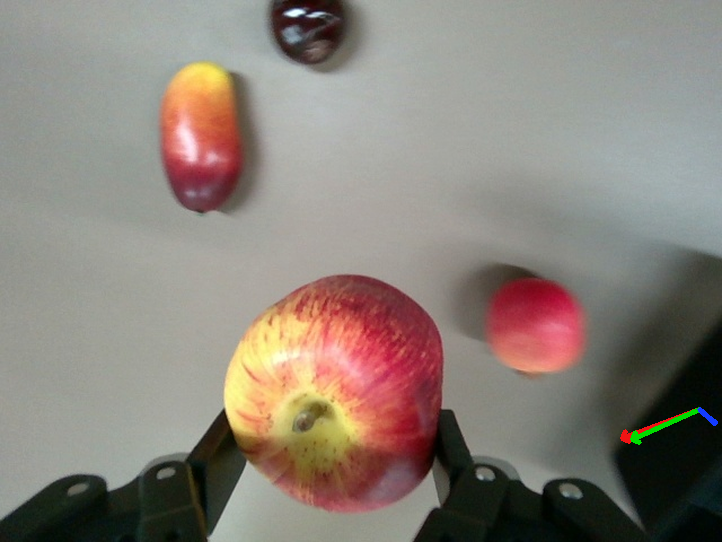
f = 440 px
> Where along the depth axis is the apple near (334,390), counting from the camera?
About 120 mm.
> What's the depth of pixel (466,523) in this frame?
About 87 mm.
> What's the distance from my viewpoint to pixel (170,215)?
About 429 mm.
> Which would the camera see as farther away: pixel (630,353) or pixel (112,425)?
Pixel (112,425).
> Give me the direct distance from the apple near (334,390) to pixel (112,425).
About 521 mm.
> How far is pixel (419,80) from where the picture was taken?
About 358 mm.
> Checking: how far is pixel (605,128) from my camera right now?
About 348 mm.
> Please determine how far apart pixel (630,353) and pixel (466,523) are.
About 385 mm.
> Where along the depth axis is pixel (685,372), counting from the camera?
About 392 mm.
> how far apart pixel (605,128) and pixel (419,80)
About 154 mm.
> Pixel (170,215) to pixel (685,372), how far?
About 504 mm.
